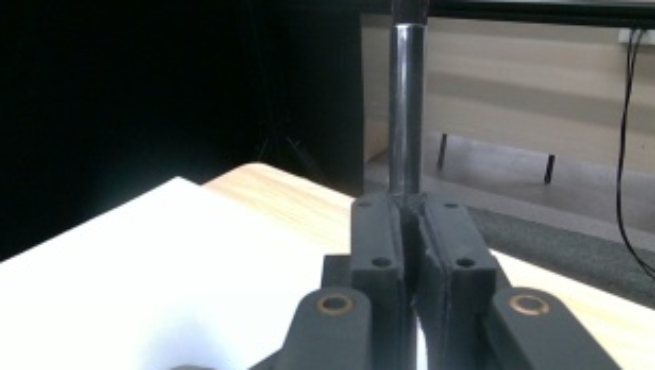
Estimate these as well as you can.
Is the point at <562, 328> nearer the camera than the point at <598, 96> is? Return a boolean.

True

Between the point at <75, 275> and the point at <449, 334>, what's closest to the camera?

The point at <449, 334>

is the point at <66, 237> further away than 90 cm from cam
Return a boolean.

False

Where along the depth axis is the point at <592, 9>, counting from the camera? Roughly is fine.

About 78 cm

